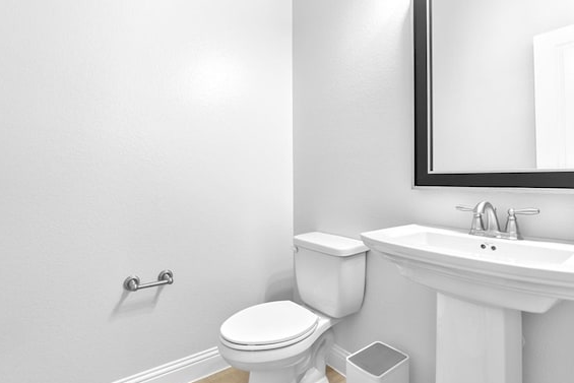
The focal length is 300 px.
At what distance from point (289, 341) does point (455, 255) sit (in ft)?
2.35

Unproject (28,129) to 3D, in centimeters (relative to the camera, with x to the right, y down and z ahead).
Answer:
(-101, -24, 117)

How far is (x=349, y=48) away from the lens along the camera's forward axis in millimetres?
1524

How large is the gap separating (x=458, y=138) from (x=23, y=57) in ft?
5.58

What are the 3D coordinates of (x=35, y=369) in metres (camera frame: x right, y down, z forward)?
(-1.01, 0.71, 1.18)

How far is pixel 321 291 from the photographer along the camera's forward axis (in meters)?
1.45

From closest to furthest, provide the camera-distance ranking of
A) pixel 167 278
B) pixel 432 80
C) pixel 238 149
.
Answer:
pixel 432 80, pixel 167 278, pixel 238 149

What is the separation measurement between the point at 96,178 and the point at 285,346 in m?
1.07

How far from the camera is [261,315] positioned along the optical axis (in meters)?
1.35

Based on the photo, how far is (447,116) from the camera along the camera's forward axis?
1.19 m

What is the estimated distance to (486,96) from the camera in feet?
3.57

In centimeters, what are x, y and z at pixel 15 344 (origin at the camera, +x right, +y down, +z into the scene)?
(-105, 59, 115)

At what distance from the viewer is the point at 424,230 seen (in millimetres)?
1120

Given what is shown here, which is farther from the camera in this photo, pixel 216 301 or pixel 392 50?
pixel 216 301

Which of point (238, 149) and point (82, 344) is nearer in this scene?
point (82, 344)

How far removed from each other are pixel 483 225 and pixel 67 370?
5.61 feet

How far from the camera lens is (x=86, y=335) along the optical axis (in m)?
1.29

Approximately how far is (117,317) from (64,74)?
42.3 inches

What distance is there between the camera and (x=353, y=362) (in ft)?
4.03

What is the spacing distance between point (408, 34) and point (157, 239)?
1.46m

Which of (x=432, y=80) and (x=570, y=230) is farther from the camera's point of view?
(x=432, y=80)

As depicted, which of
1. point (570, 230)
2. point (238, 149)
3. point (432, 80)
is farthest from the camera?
point (238, 149)

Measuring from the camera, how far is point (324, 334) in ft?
5.16
